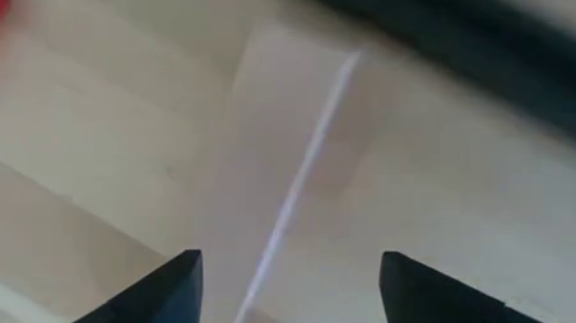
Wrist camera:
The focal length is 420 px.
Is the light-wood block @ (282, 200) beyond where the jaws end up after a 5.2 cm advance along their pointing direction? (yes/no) no
